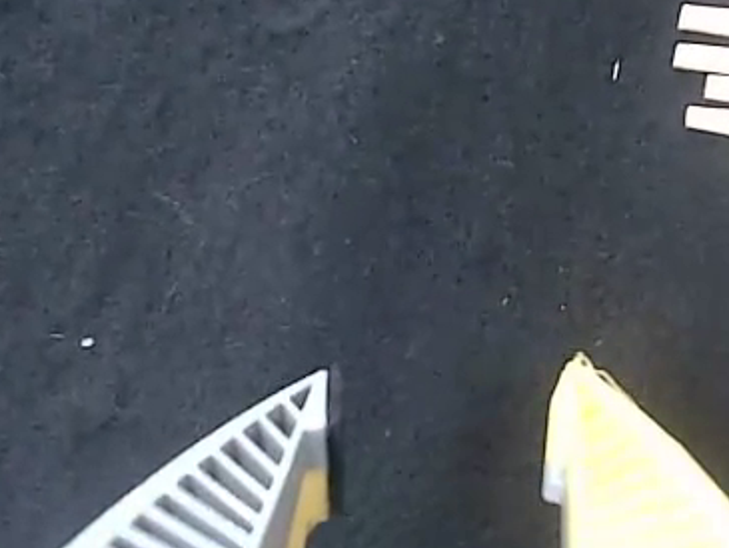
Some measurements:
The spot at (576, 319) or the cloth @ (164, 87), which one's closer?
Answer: I'd say the spot at (576, 319).
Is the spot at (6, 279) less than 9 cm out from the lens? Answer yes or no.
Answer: no
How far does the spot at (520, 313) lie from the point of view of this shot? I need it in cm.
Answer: Its depth is about 16.3 cm.
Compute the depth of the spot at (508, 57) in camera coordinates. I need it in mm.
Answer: 177 mm, roughly.
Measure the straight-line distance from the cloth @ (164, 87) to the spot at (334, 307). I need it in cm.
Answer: Approximately 5.9 cm.
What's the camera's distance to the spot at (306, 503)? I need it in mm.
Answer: About 116 mm.
